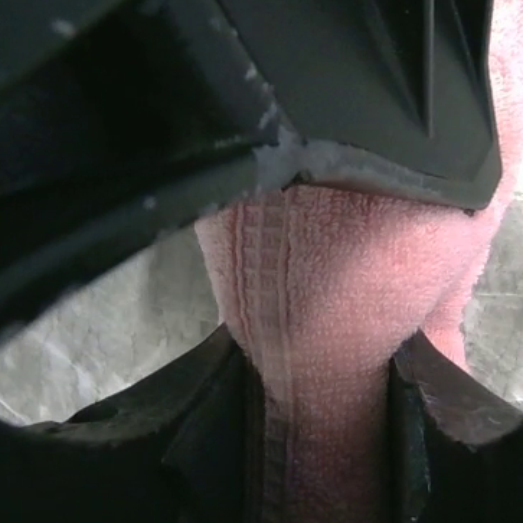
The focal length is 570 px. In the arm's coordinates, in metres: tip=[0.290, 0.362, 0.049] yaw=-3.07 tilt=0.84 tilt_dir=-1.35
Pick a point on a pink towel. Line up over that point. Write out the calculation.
Pink towel: pixel (324, 274)
Going straight down, the gripper lands at: (349, 292)
Error right in the image ≈ 0.011 m (measured parallel to the ground, though from here the point appears left of the landing spot)
Error up in the image ≈ 0.014 m
Image right, in the arm's axes = (cos(yaw), sin(yaw)) = (cos(-3.07), sin(-3.07)) = (-0.997, -0.072)
Image up, in the arm's axes = (-sin(yaw), cos(yaw)) = (0.072, -0.997)
Move = error right × image right + error up × image up = 0.011 × (-0.997, -0.072) + 0.014 × (0.072, -0.997) = (-0.010, -0.015) m
New position = tip + move = (0.290, 0.362) + (-0.010, -0.015) = (0.280, 0.347) m
Distance to move = √((-0.010)² + (-0.015)²) = 0.018 m
Lined up to begin with (within 0.02 m)? 0.018 < 0.02, so yes
